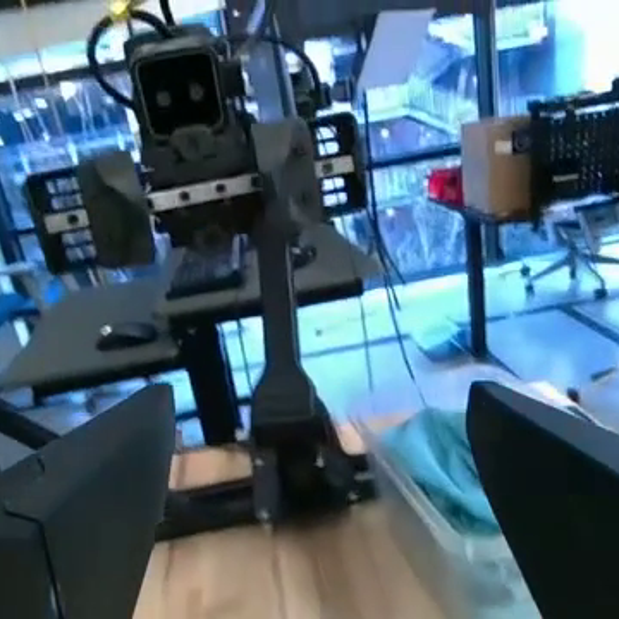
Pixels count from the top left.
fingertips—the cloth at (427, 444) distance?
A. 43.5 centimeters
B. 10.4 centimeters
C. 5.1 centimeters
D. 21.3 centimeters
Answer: A
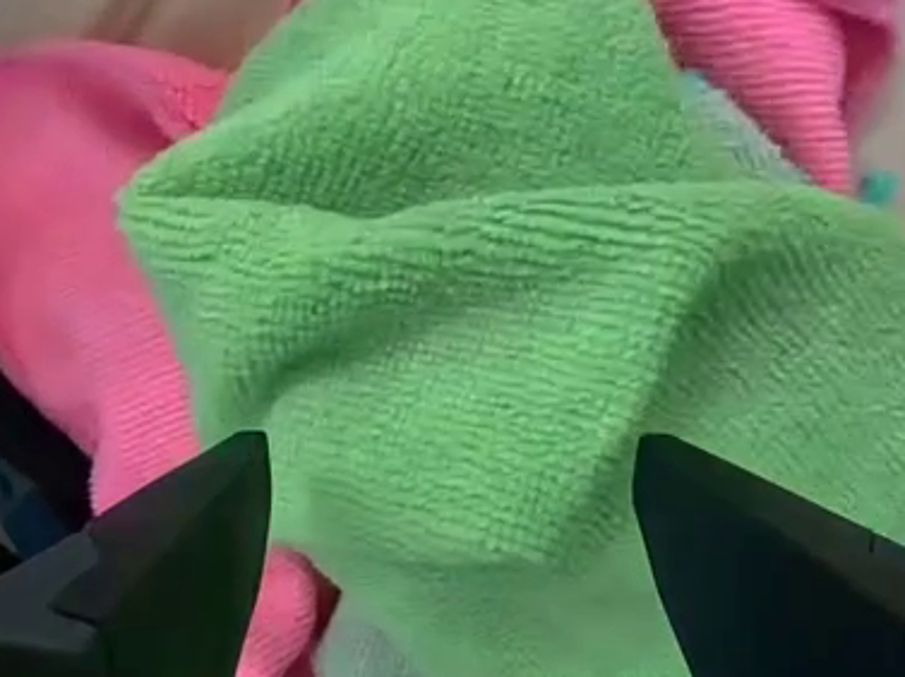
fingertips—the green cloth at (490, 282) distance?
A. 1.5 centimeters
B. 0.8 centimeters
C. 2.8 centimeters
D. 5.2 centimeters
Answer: C
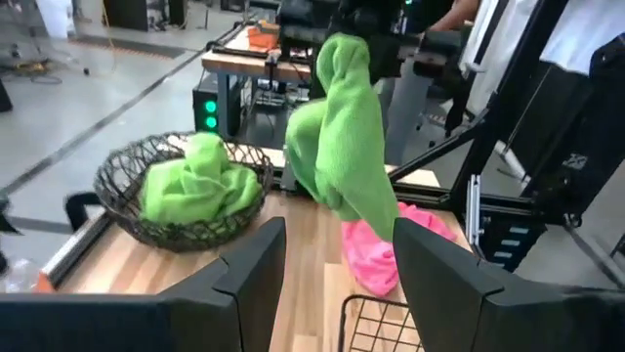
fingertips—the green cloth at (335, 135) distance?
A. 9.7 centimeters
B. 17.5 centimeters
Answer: B
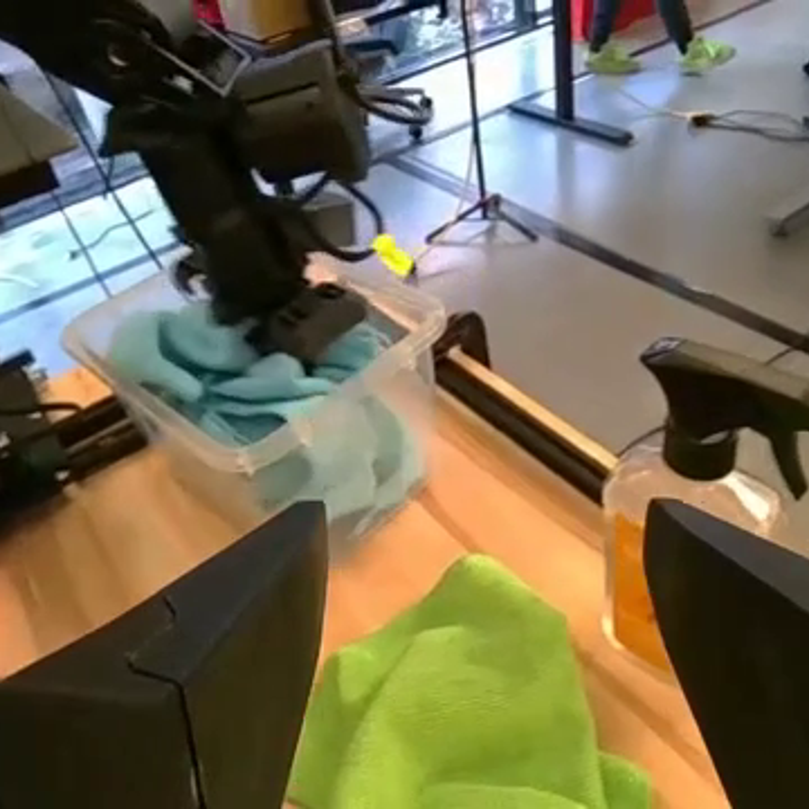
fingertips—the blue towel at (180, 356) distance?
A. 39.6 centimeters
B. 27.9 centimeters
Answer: A
